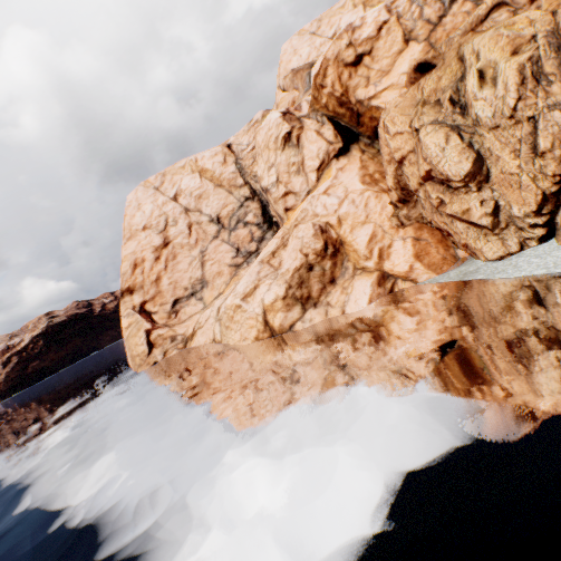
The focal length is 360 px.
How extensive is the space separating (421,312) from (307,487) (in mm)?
14950

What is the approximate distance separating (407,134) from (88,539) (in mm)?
32186

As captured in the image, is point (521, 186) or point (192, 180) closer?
point (521, 186)

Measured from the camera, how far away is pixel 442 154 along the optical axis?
24.4 meters

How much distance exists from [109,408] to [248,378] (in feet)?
59.4

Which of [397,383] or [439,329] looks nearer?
[397,383]

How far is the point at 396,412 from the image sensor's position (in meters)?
15.4

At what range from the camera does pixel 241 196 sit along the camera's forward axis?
57192 millimetres

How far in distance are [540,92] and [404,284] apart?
15.0m

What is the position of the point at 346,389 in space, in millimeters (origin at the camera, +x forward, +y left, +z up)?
(18746, -3317, -5661)

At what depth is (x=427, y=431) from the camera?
1359 centimetres

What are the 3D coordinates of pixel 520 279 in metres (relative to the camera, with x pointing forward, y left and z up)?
(22.86, -14.29, 0.05)

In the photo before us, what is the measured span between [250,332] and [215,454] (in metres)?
17.6

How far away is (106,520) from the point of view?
16.4 meters

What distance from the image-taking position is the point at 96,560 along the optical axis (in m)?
14.0

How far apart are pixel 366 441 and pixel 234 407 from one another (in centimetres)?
1042

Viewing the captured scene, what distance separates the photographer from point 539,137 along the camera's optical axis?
2163 centimetres

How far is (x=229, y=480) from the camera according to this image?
50.9 ft

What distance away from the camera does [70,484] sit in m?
21.7

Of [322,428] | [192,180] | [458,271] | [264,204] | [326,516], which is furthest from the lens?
[192,180]

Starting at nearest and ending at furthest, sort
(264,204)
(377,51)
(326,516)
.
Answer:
(326,516), (377,51), (264,204)

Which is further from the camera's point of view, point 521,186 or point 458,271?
point 458,271

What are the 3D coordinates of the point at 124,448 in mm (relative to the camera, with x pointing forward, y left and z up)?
(23569, 10816, -11616)
